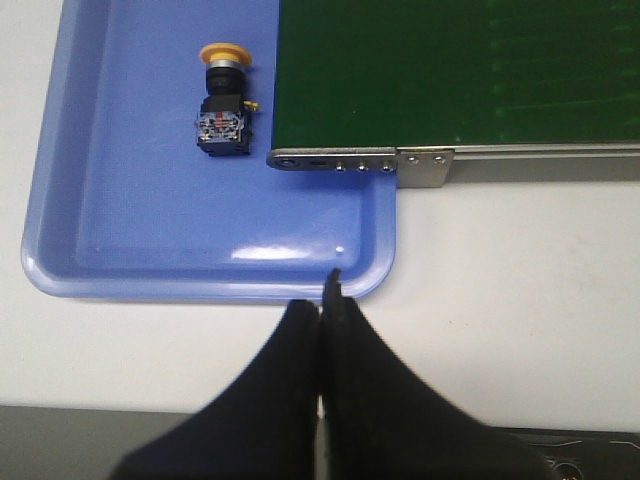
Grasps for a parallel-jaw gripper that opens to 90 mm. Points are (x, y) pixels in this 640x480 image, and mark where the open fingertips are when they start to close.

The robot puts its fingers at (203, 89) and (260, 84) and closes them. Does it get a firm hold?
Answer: Yes

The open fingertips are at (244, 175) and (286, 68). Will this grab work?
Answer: No

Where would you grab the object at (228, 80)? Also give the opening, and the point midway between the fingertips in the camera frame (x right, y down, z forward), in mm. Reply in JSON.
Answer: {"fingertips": [[204, 160], [253, 58]], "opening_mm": 90, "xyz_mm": [-70, -84, 375]}

